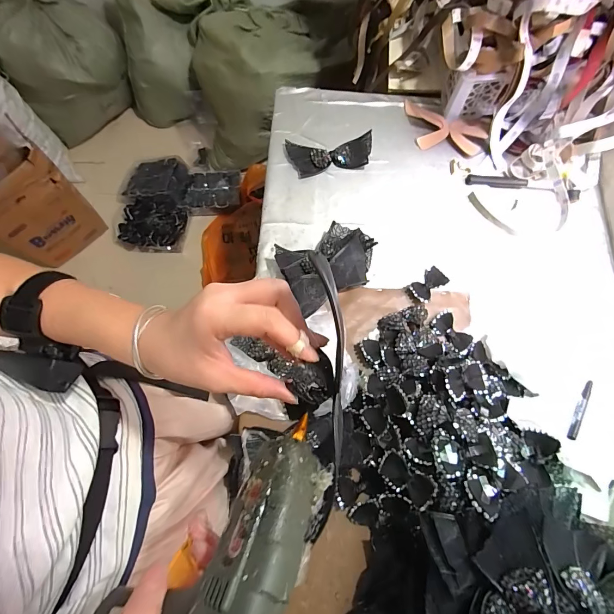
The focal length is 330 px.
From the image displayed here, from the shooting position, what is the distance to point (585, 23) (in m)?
0.648

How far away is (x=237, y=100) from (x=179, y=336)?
1359mm

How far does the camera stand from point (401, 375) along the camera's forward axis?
0.600 m

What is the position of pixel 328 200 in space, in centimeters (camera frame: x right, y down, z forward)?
(5.0, -24.8, 77.8)

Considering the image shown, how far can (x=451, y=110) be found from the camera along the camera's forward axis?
32.40 inches

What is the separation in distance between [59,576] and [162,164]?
1.487m

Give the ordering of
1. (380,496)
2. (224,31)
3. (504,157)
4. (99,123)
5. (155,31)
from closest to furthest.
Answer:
(380,496), (504,157), (224,31), (155,31), (99,123)

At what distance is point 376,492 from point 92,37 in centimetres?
191.3

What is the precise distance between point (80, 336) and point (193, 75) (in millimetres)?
1515

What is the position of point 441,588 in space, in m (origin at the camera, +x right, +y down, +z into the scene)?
(0.193, 0.403, 0.479)

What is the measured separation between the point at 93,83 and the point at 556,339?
6.068 feet

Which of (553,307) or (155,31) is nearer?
(553,307)

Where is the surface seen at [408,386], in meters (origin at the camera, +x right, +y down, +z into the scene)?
(0.184, 0.144, 0.605)

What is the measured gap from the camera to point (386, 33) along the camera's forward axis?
0.918 meters

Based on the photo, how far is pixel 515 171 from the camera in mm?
801

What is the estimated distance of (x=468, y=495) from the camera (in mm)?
493

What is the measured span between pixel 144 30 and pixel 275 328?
1.767 m

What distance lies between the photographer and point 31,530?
25.3 cm

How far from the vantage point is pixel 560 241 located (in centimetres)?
75.2

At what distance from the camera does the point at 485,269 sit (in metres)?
0.732

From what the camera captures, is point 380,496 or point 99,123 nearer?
point 380,496

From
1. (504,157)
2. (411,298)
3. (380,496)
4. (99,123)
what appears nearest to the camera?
(380,496)

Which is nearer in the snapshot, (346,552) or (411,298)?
(346,552)
